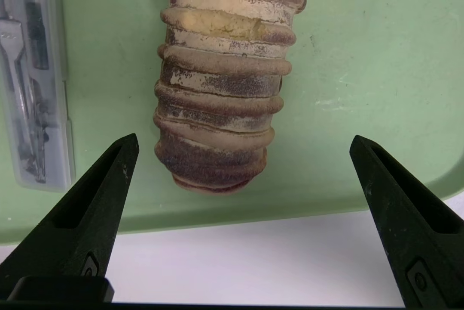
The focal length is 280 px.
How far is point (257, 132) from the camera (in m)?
0.145
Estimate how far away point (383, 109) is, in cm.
17.4
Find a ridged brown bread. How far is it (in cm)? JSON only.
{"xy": [219, 103], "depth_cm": 13.1}
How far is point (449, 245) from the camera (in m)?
0.068
